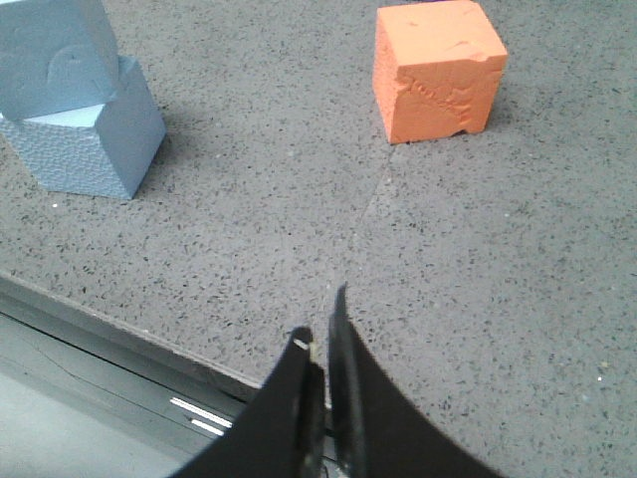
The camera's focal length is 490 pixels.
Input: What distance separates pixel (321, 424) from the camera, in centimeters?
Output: 9.0 centimeters
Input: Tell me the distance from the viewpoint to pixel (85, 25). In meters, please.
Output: 0.234 meters
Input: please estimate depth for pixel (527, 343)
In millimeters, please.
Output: 238 millimeters
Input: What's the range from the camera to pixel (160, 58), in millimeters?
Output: 387 millimeters
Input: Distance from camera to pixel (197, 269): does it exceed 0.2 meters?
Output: Yes
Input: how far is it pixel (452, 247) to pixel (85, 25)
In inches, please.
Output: 8.5 inches
